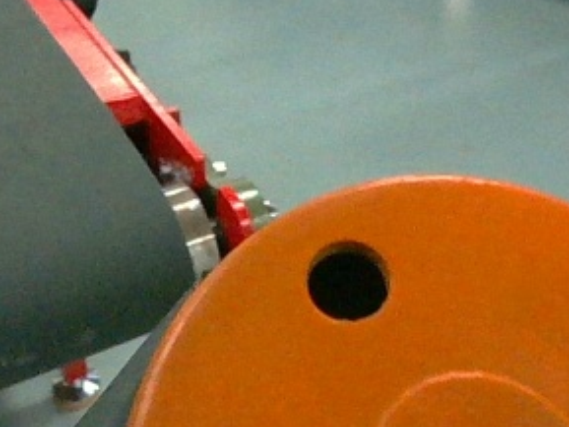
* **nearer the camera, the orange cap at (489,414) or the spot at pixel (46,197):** the orange cap at (489,414)
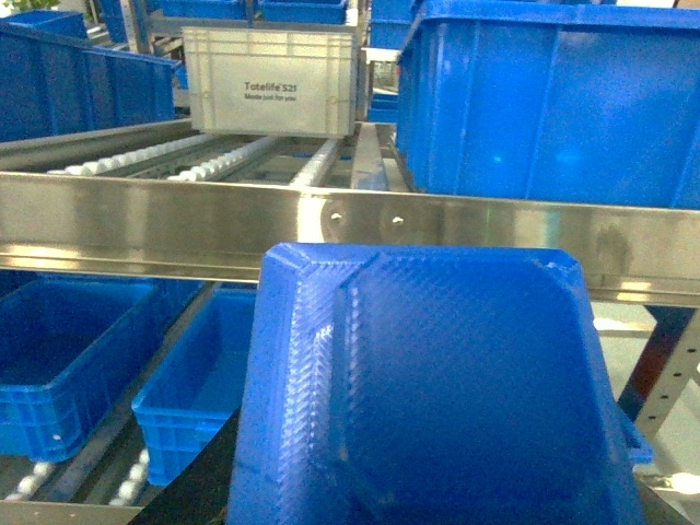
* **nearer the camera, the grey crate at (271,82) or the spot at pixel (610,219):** the spot at pixel (610,219)
